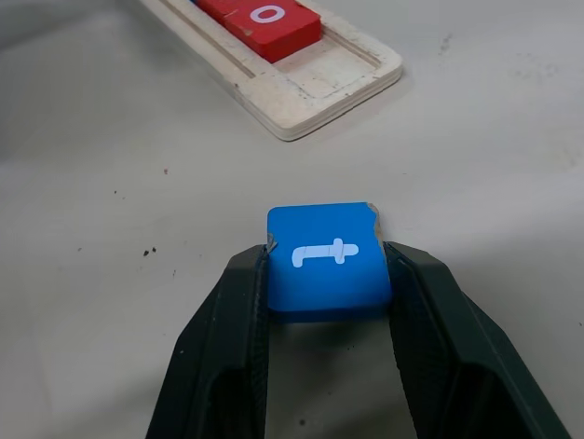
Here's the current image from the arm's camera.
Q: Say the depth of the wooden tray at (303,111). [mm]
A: 124 mm
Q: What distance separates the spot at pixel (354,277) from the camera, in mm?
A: 86 mm
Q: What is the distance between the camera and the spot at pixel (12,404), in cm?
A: 8.5 cm
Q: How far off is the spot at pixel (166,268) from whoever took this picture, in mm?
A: 101 mm
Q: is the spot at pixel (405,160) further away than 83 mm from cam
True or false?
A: true
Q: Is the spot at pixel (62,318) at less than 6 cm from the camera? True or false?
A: false
